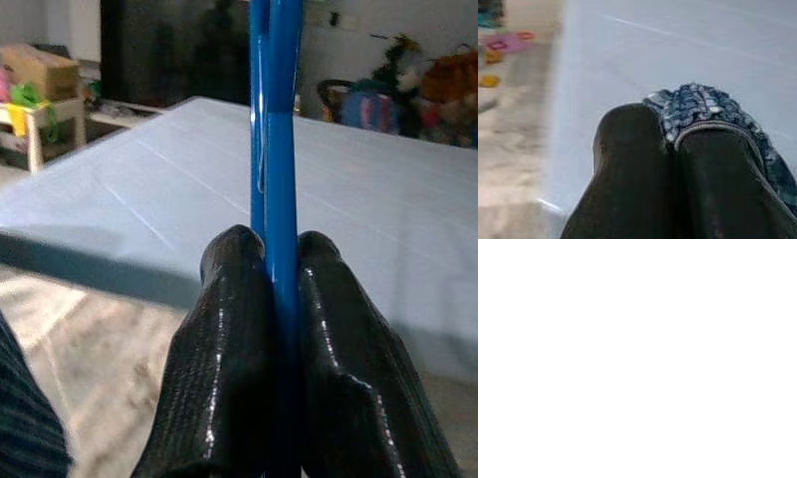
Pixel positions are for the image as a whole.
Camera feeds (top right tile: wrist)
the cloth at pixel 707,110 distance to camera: 90mm
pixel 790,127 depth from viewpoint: 327mm
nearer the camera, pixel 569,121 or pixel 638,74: pixel 569,121
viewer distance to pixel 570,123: 318mm
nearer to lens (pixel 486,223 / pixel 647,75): pixel 647,75
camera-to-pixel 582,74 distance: 379mm
